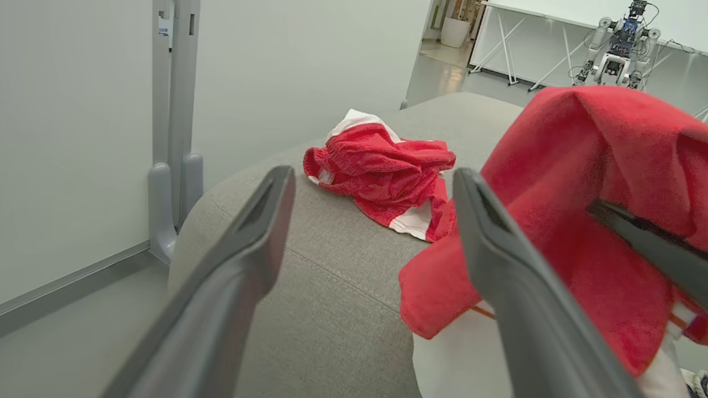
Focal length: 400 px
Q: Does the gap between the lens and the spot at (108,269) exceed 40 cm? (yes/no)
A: yes
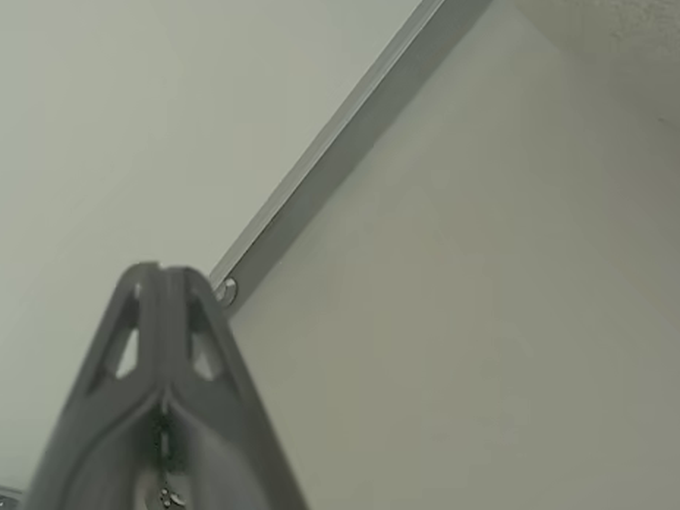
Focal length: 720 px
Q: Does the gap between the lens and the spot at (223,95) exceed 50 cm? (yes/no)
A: yes
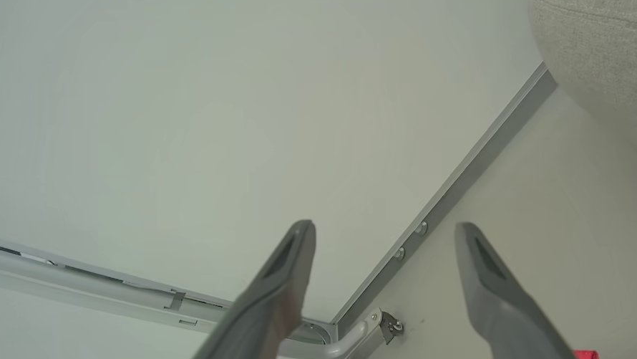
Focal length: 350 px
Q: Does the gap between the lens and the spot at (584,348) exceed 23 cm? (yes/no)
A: yes
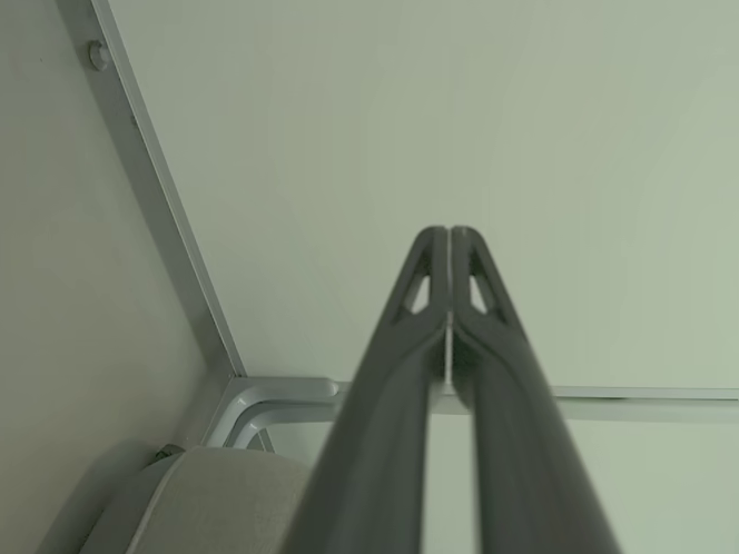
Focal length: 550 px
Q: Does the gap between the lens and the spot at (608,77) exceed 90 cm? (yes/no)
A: no
